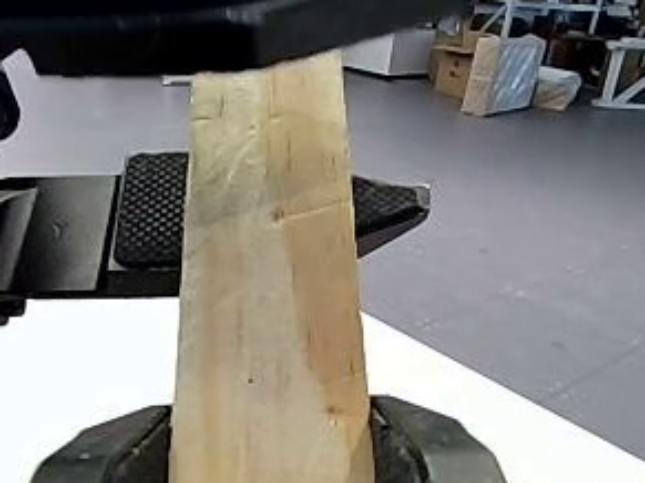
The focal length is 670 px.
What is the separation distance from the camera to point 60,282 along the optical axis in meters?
0.137

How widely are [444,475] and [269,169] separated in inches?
2.82

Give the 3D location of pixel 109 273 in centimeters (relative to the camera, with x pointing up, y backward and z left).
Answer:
(-0.6, -13.9, 4.4)

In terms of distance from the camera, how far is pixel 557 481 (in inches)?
15.73

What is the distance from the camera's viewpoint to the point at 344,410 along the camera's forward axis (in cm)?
9.8

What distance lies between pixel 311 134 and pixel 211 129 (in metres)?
0.019

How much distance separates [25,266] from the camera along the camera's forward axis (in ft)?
0.454

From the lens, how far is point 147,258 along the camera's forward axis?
0.140 meters

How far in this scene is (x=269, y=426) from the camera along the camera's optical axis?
96 mm

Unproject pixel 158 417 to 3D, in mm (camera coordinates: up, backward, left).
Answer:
(-25, -94, 24)

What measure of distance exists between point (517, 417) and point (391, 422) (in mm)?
402

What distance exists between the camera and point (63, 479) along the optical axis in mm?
69

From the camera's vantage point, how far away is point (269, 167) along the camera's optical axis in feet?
0.420

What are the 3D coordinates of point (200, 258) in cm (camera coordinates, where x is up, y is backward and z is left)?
(-0.3, -11.5, 2.1)

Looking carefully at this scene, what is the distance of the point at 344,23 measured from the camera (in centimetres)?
9.1
